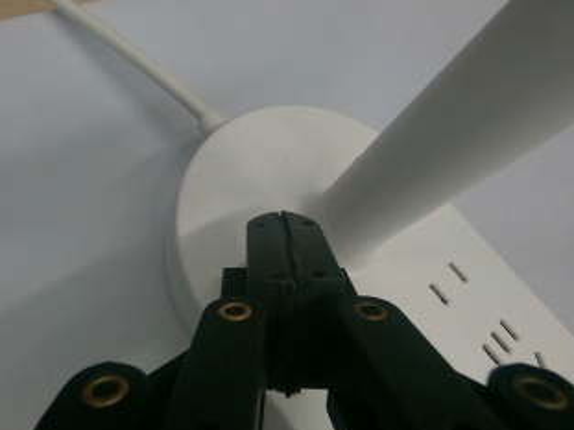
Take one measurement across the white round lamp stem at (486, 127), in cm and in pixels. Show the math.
True size ≈ 2.1 cm
Edges: (449, 66), (508, 162)
Size in the image = sqrt((508 - 449)^2 + (162 - 66)^2) = 113 px
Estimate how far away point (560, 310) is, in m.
0.182
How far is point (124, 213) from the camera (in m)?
0.142
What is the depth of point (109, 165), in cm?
14.8
